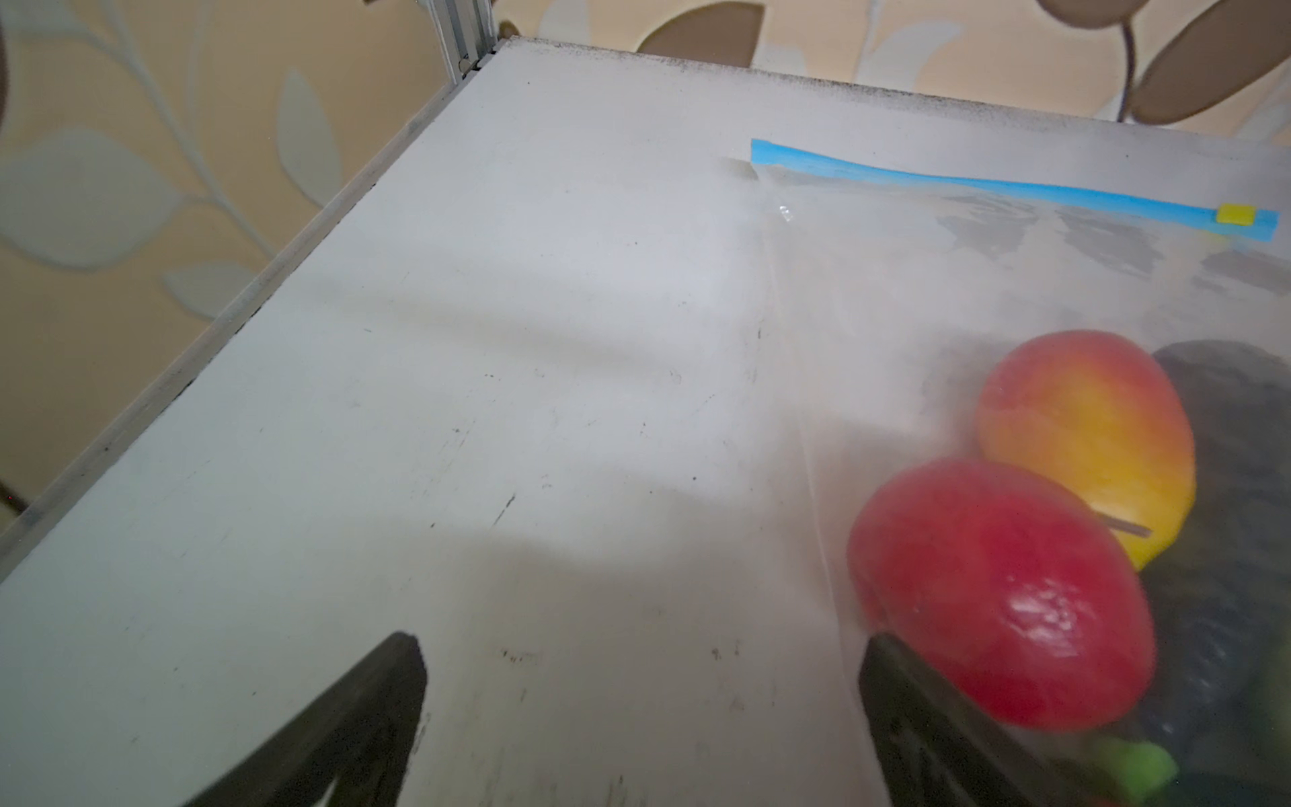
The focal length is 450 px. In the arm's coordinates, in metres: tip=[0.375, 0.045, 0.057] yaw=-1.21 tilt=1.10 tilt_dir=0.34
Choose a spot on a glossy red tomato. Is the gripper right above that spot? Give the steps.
Glossy red tomato: at (988, 567)
Spot straight below the gripper: (634, 688)
Gap right in the picture ≈ 0.078 m
Gap up in the picture ≈ 0.016 m
Picture right, in the arm's axes = (cos(yaw), sin(yaw)) = (cos(-1.21), sin(-1.21)) = (0.353, -0.936)
Picture up, in the arm's axes = (-sin(yaw), cos(yaw)) = (0.936, 0.353)
Move = gap right * picture right + gap up * picture up = 0.078 * (0.353, -0.936) + 0.016 * (0.936, 0.353) = (0.043, -0.067) m
Target = tip + move = (0.375, 0.045) + (0.043, -0.067) = (0.418, -0.022) m
Distance to move = sqrt(0.043^2 + (-0.067)^2) = 0.080 m
Lined up (within 0.02 m)? 0.080 >= 0.02, so no
